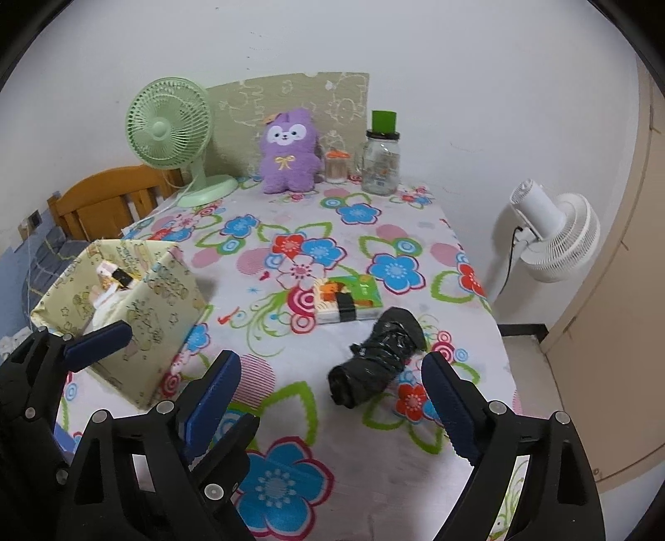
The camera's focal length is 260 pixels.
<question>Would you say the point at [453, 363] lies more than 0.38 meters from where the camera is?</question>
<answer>No</answer>
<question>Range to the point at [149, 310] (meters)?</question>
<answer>0.193</answer>
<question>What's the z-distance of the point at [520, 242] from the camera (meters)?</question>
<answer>0.547</answer>
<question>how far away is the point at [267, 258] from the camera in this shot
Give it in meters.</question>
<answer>0.364</answer>
